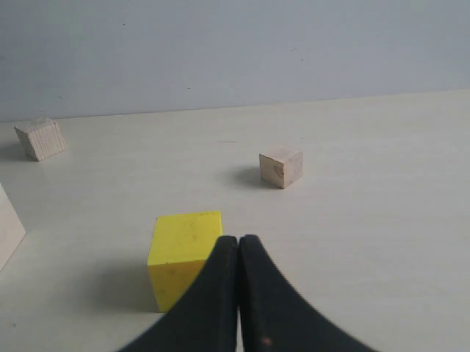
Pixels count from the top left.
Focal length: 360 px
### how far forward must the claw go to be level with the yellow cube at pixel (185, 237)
16.8 centimeters

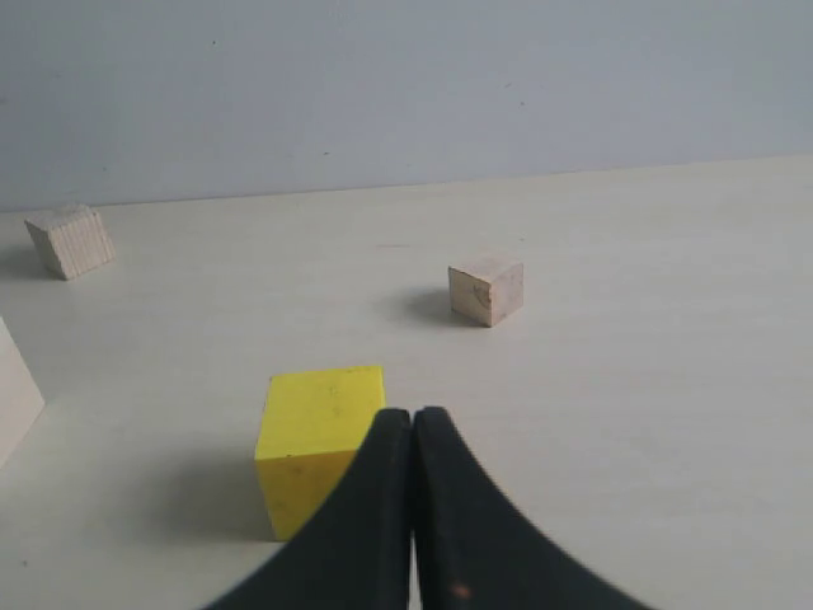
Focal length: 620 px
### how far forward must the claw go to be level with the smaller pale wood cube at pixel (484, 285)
30.9 centimeters

